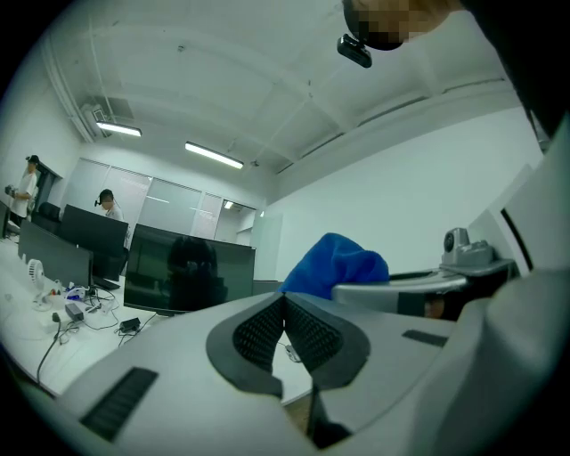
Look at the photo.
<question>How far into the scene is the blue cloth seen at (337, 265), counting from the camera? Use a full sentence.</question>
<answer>The distance from the camera to the blue cloth seen at (337, 265) is 11 centimetres.</answer>
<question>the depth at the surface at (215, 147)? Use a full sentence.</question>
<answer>From the viewpoint of this photo, the surface at (215, 147) is 272 centimetres away.</answer>
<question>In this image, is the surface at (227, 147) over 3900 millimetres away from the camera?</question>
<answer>Nope.</answer>
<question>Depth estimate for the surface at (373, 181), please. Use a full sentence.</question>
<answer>From the viewpoint of this photo, the surface at (373, 181) is 137 centimetres away.</answer>
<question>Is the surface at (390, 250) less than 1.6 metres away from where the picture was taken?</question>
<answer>Yep.</answer>
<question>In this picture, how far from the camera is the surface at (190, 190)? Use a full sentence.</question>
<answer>The depth of the surface at (190, 190) is 253 centimetres.</answer>
